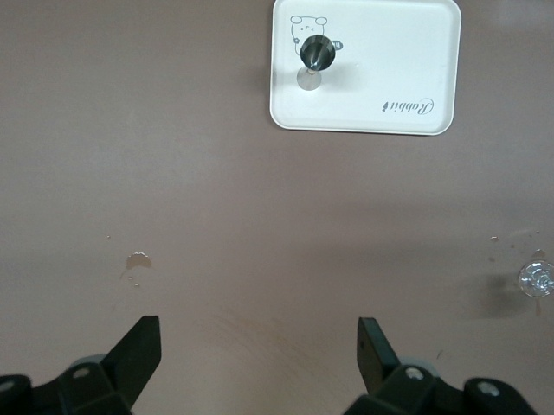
Input: How far does the cream tray at [406, 52] lie from the point of view of this shot? A rough figure will do. Say it as you would aloud.
Output: fifty-five centimetres
Input: Estimate the distance from the camera to point [229, 401]. A rough figure will do. Say it as you would aloud.
Output: sixty-one centimetres
Input: Depth to point [97, 281], please. A rough figure will do. Say it as you would aloud.
Output: fifty-nine centimetres
